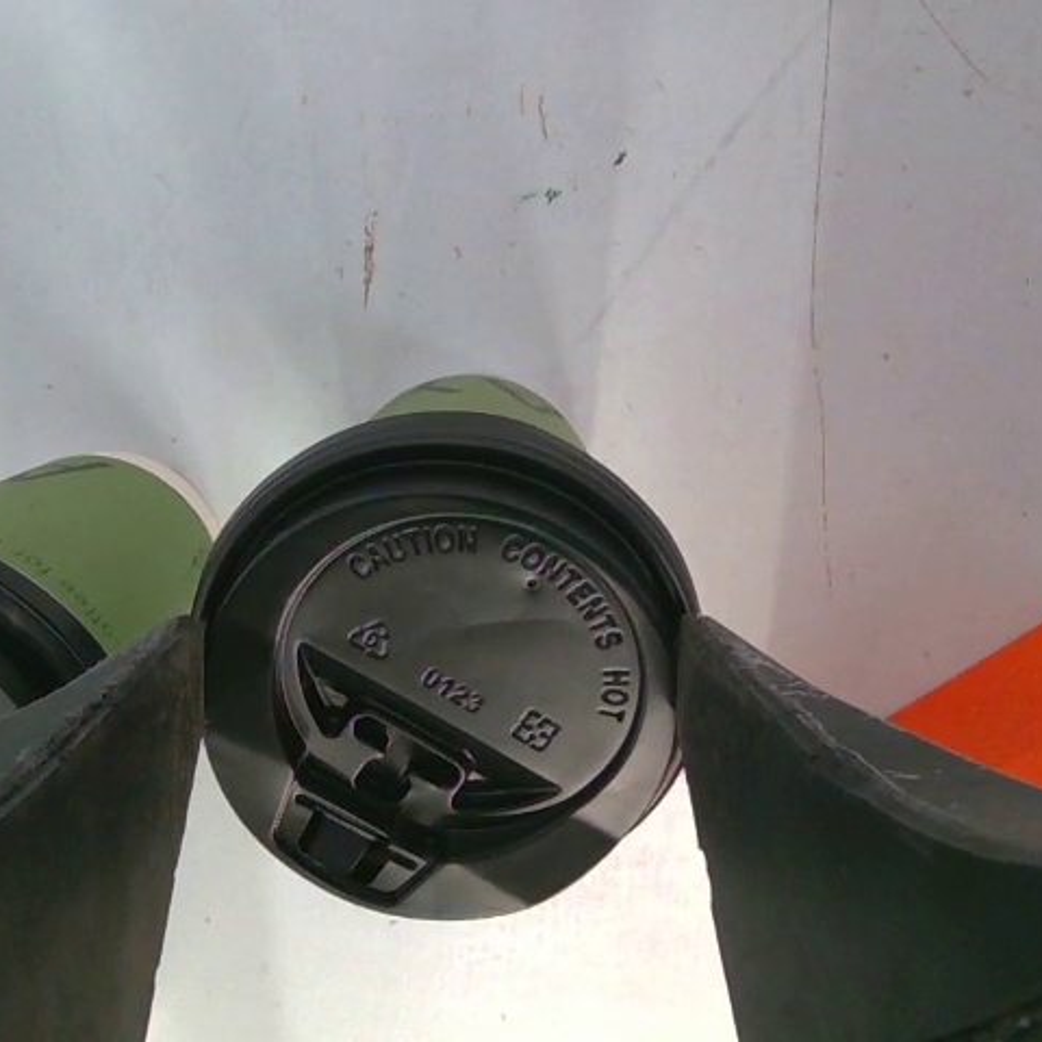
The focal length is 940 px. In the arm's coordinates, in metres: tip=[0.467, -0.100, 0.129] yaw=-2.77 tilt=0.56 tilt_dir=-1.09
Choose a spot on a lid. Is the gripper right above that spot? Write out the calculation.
Lid: pixel (443, 598)
Going straight down, the gripper lands at: (442, 635)
Offset right in the image ≈ 0.000 m
Offset up in the image ≈ 0.008 m
Image right, in the arm's axes = (cos(yaw), sin(yaw)) = (cos(-2.77), sin(-2.77)) = (-0.932, -0.363)
Image up, in the arm's axes = (-sin(yaw), cos(yaw)) = (0.363, -0.932)
Move = offset right × image right + offset up × image up = 0.000 × (-0.932, -0.363) + 0.008 × (0.363, -0.932) = (0.003, -0.007) m
New position = tip + move = (0.467, -0.100) + (0.003, -0.007) = (0.470, -0.107) m
Length of the move = √(0.003² + (-0.007)²) = 0.008 m
Lined up (within 0.02 m)? 0.008 < 0.02, so yes
